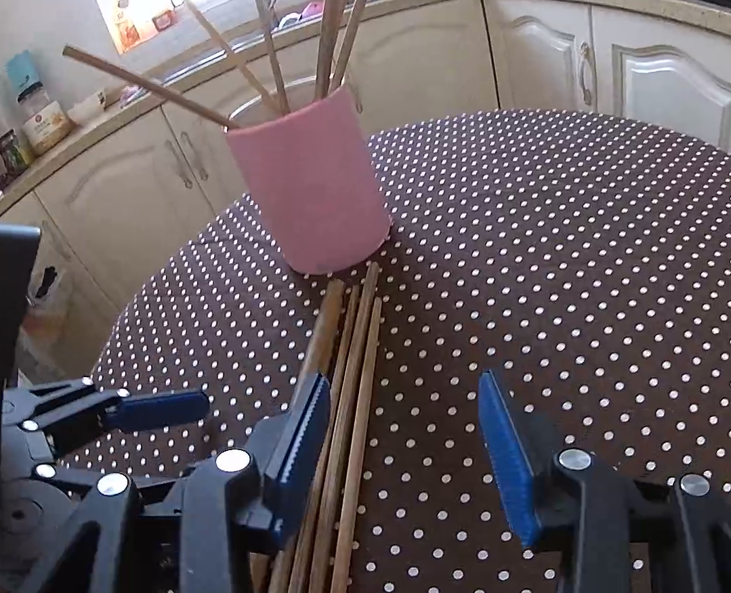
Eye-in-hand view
Of the surface at (122, 107) and the surface at (286, 566), the one sitting further away is the surface at (122, 107).
The 3D distance between the surface at (479, 571) and the surface at (122, 107) comes to 111.1 cm.
In terms of distance to the camera, between the surface at (524, 95) and the surface at (688, 415) the larger belongs to the surface at (524, 95).
The distance separating the surface at (66, 403) and the surface at (557, 562) is roughly 22.2 cm.
The surface at (66, 403) has a depth from the camera of 16.0 cm.
The distance from the surface at (688, 415) to the surface at (524, 95) is 102.4 cm.
The image puts the surface at (557, 562) at a depth of 11.8 cm.
